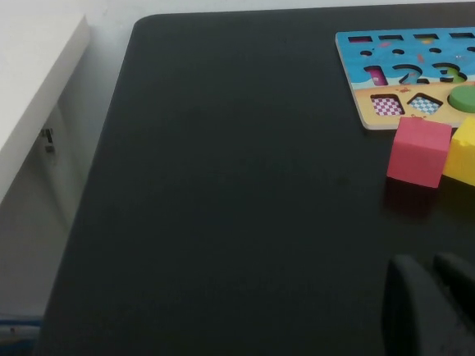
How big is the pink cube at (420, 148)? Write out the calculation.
Real size ≈ 5.1 cm
Edges: (412, 183), (427, 120)
Size in pixels = √((427 - 412)² + (183 - 120)²) = 65 px
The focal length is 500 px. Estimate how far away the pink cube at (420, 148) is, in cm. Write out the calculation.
Distance from the camera = focal length · real size / size in pixels = 500 · 5.1 / 65 = 39.2 cm
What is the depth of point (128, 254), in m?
0.35
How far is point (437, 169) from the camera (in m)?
0.39
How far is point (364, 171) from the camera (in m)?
0.41
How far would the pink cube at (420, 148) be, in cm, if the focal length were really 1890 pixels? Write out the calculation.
Distance from the camera = focal length · real size / size in pixels = 1890 · 5.1 / 65 = 148.3 cm
